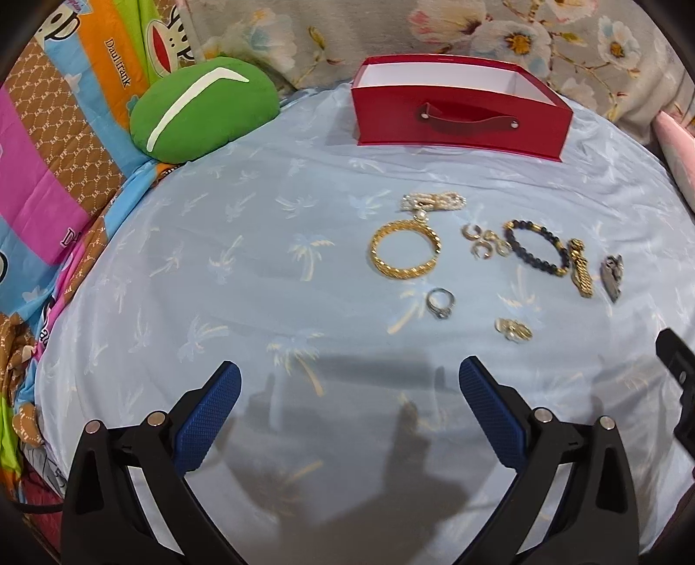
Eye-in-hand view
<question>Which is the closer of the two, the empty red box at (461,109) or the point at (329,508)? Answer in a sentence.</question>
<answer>Comparing the empty red box at (461,109) and the point at (329,508), the smaller distance from the camera belongs to the point at (329,508).</answer>
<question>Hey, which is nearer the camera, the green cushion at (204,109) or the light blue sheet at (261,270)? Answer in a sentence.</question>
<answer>Looking at the green cushion at (204,109) and the light blue sheet at (261,270), the camera sits closer to the light blue sheet.</answer>
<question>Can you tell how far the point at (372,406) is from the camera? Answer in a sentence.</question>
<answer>The camera sees the point at (372,406) at a depth of 15 centimetres.</answer>
